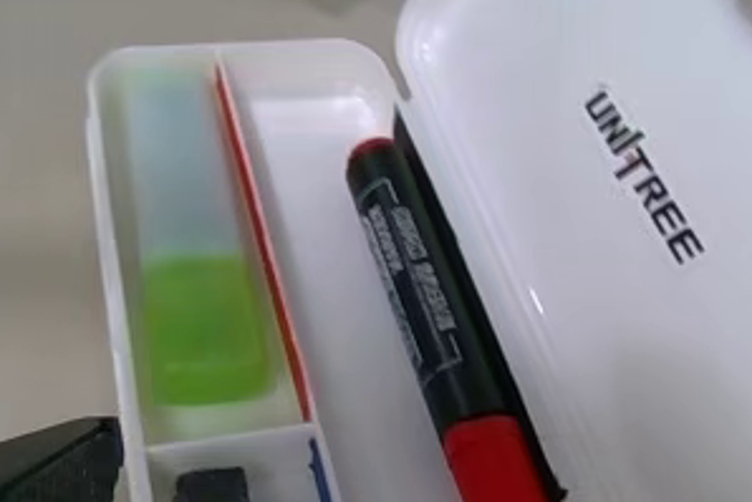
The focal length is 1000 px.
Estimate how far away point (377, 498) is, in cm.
22.1
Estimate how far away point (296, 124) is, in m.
0.295
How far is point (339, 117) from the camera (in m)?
0.299
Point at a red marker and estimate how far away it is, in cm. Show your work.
Location: (447, 359)
Endpoints: (415, 366), (492, 334)
Span in the image = sqrt((492 - 415)^2 + (366 - 334)^2) = 83 px
Real span ≈ 1.9 cm
Depth = focal length * real span / span in the image = 1000 * 1.9 / 83 = 22.9 cm
